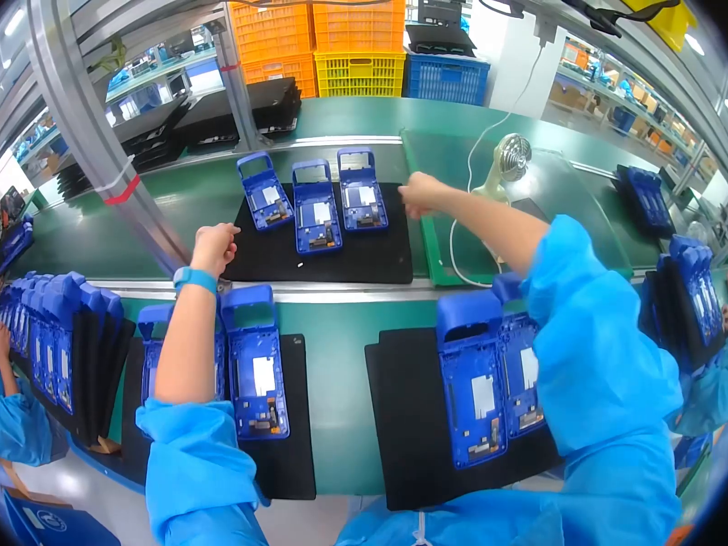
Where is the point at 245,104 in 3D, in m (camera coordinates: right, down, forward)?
(-0.292, -0.417, 0.558)

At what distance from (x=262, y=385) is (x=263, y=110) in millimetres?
689

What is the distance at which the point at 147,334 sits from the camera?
37.3 centimetres

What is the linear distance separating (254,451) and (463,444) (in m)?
0.28

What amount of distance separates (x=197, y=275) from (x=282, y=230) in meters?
0.23

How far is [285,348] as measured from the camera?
0.39 meters

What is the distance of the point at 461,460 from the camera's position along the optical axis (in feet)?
0.93

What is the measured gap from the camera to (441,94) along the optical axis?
1.36 metres

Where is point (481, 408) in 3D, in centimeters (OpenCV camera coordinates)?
(15.1, 17.2, 30.4)

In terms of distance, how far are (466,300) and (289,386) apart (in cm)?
25.9

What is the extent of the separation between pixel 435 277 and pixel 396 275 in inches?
2.55

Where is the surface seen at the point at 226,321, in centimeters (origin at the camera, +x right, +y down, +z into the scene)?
(-21.0, 7.6, 38.9)

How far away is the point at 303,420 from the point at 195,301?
0.21m

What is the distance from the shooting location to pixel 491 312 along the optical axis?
0.995ft

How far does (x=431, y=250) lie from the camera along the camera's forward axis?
48.7cm

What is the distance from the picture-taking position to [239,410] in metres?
0.33

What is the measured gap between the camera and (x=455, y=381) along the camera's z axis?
1.031 ft

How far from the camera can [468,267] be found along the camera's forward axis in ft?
1.54
